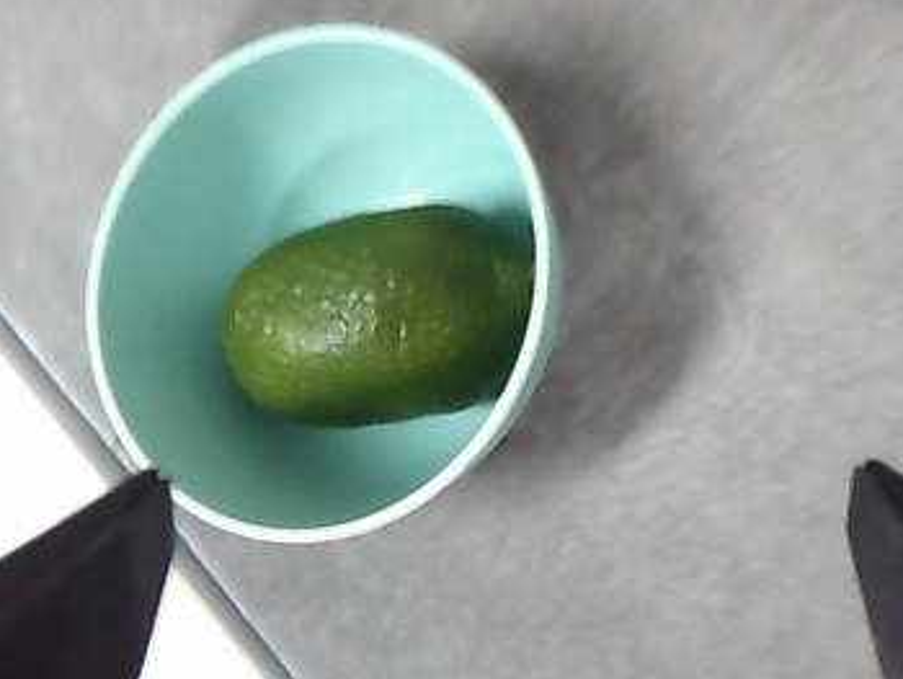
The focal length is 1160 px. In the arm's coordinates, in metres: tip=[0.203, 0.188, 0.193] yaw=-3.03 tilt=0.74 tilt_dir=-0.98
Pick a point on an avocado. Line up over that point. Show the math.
Avocado: at (375, 316)
Going straight down, the gripper lands at: (783, 530)
Gap right in the picture ≈ -0.079 m
Gap up in the picture ≈ 0.046 m
Picture right, in the arm's axes = (cos(yaw), sin(yaw)) = (cos(-3.03), sin(-3.03)) = (-0.994, -0.111)
Picture up, in the arm's axes = (-sin(yaw), cos(yaw)) = (0.111, -0.994)
Move = gap right * picture right + gap up * picture up = -0.079 * (-0.994, -0.111) + 0.046 * (0.111, -0.994) = (0.084, -0.037) m
New position = tip + move = (0.203, 0.188) + (0.084, -0.037) = (0.287, 0.151) m
Distance to move = sqrt(0.084^2 + (-0.037)^2) = 0.092 m
Already lined up (within 0.02 m)? 0.092 >= 0.02, so no
